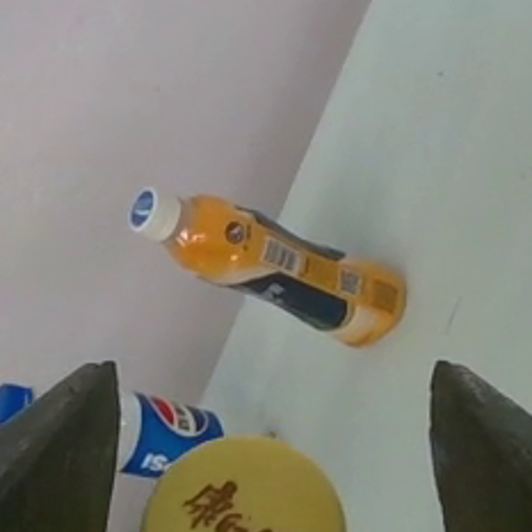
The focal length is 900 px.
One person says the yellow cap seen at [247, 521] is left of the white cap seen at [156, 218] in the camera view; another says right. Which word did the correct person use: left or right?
Right

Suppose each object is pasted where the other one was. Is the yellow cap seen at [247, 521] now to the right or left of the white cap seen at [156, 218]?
Left

